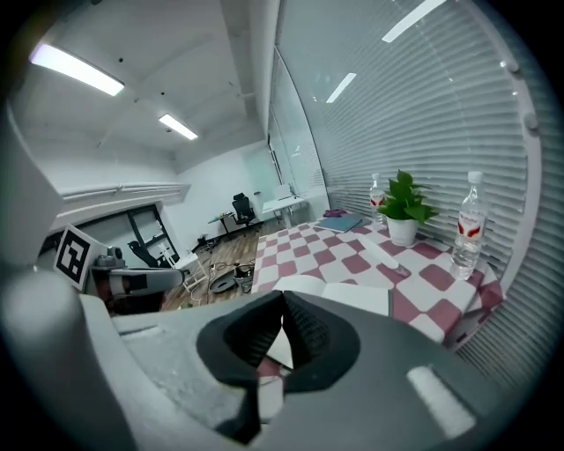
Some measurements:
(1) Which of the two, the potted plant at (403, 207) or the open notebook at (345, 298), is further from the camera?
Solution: The potted plant, it's more distant.
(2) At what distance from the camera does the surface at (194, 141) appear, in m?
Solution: 3.283 meters.
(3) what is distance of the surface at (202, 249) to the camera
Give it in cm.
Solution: It's 359.3 centimeters away.
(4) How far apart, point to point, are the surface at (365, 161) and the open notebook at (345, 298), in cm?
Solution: I'd say 58.7 centimeters.
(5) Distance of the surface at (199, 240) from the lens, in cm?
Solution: 388.8 centimeters or so.
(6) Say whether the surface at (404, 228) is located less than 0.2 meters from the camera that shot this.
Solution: no
